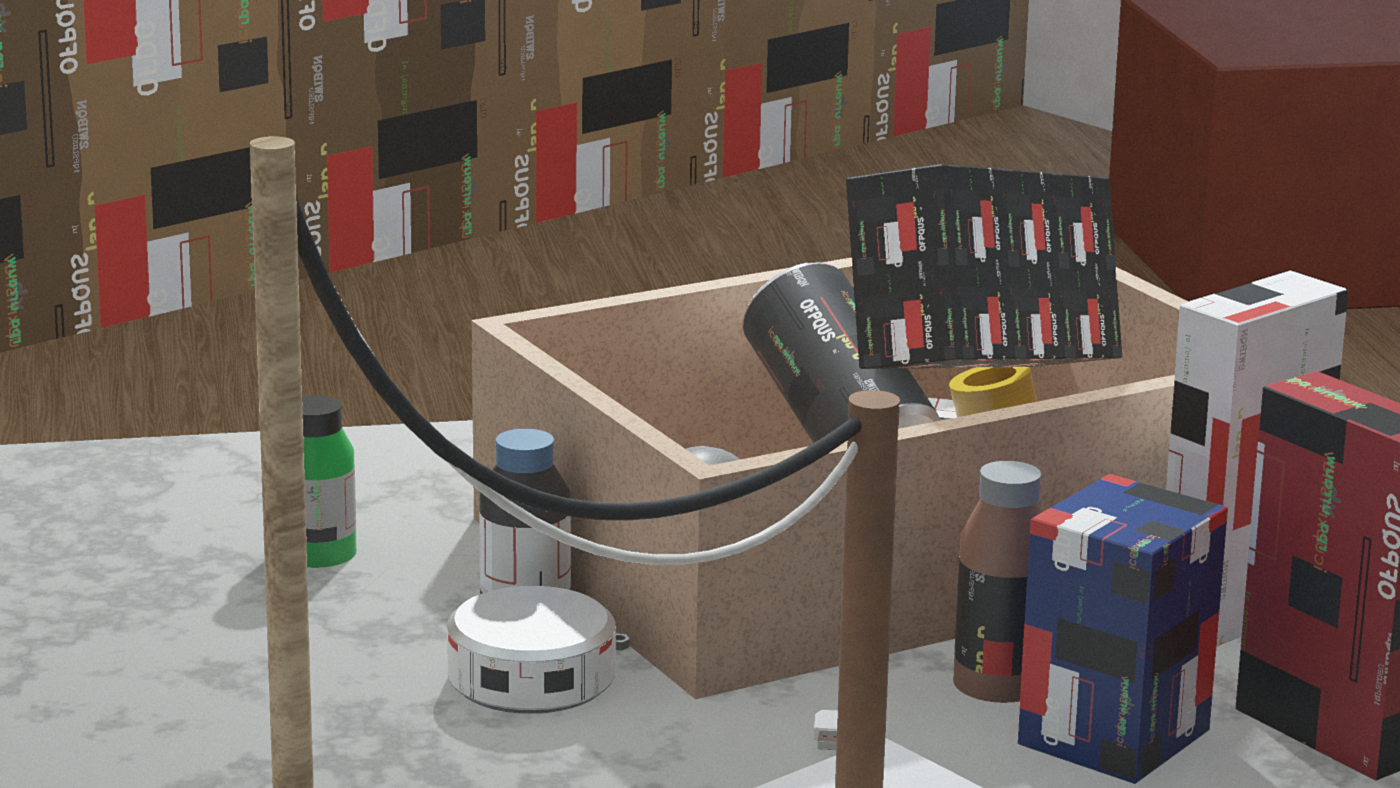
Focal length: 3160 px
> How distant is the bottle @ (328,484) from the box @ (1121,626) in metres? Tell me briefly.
Best guess: 0.5 m.
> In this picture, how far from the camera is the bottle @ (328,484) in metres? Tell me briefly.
Estimated at 1.7 m.
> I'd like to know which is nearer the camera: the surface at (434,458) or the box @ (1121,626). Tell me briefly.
It looks like the box @ (1121,626) is nearer.
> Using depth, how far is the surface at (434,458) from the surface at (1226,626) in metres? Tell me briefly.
roughly 0.5 m
